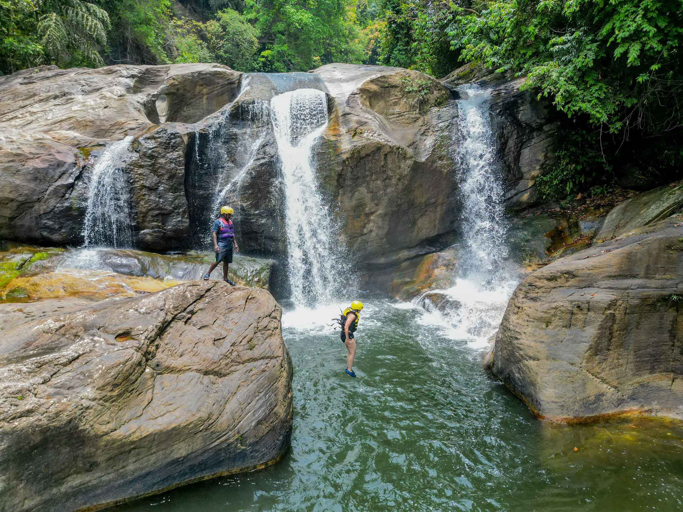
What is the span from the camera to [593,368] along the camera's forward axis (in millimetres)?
5879

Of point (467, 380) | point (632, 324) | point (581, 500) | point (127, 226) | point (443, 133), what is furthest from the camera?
point (443, 133)

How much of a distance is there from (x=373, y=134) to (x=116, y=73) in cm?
1020

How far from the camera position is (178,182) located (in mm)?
11406

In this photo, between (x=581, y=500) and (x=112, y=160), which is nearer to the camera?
(x=581, y=500)

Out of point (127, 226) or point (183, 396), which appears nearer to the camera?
point (183, 396)

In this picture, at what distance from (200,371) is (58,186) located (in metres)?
8.49

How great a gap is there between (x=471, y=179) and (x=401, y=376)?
803 cm

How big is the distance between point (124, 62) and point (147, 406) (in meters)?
22.8

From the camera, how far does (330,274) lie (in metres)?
12.7

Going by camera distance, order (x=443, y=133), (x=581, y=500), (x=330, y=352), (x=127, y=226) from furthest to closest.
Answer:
(x=443, y=133) → (x=127, y=226) → (x=330, y=352) → (x=581, y=500)

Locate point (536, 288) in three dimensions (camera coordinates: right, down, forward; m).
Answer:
(3.32, 0.55, 6.74)

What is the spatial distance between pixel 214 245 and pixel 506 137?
9.95 m

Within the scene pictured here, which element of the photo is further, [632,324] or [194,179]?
[194,179]

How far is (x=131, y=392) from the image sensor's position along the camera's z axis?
435cm

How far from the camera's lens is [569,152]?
40.1 ft

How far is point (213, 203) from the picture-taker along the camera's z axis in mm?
12102

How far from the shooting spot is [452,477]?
15.7 feet

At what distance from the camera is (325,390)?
6844 millimetres

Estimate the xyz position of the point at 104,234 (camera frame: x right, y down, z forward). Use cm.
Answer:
(-641, -59, 1071)

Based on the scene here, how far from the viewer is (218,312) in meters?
5.63

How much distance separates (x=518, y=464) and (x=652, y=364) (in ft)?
9.25

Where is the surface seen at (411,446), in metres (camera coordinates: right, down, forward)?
(0.95, 2.57, 5.35)
